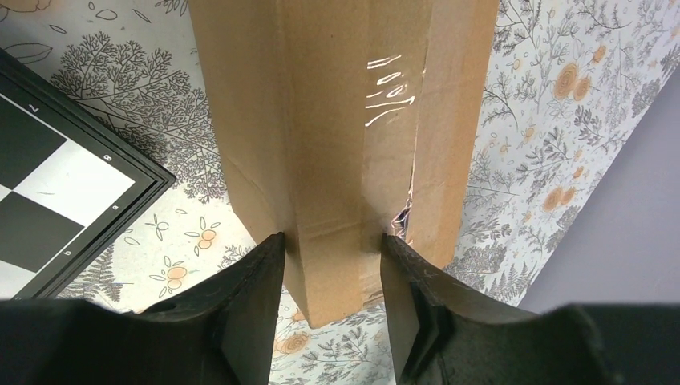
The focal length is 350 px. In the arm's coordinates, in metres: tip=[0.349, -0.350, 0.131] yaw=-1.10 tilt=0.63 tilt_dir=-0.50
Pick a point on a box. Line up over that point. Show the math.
Box: at (346, 79)
Going straight down, the gripper lands at: (336, 239)
Gap right in the image ≈ -0.001 m
Gap up in the image ≈ 0.069 m
Image right, in the arm's axes = (cos(yaw), sin(yaw)) = (cos(-1.10), sin(-1.10)) = (0.454, -0.891)
Image up, in the arm's axes = (-sin(yaw), cos(yaw)) = (0.891, 0.454)
Move = gap right × image right + gap up × image up = -0.001 × (0.454, -0.891) + 0.069 × (0.891, 0.454) = (0.061, 0.032) m
Target = tip + move = (0.349, -0.350) + (0.061, 0.032) = (0.410, -0.318) m
Distance to move = √(0.061² + 0.032²) = 0.069 m
Lined up before the move (within 0.02 m)? 0.069 ≥ 0.02, so no
